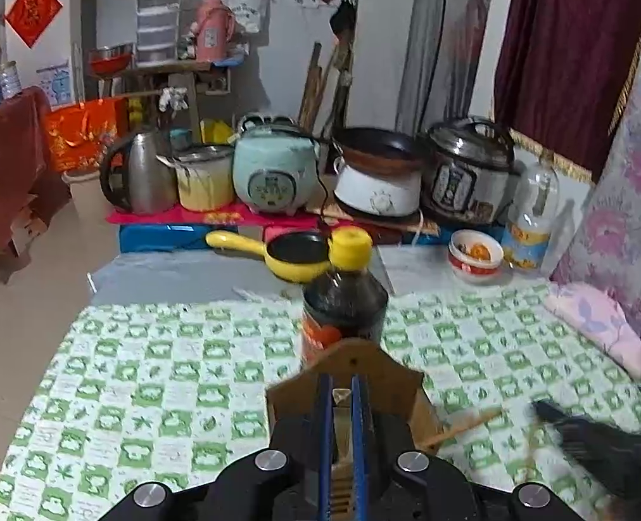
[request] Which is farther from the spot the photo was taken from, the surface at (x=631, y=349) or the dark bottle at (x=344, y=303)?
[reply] the surface at (x=631, y=349)
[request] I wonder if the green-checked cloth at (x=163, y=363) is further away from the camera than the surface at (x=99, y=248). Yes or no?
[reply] no
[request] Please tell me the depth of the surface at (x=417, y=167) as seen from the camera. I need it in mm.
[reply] about 898 millimeters
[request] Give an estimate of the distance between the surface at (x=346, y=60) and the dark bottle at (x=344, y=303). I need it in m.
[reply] about 2.126 meters
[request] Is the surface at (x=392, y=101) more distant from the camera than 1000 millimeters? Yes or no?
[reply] yes
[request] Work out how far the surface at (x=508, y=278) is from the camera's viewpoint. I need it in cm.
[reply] about 76.1 centimeters
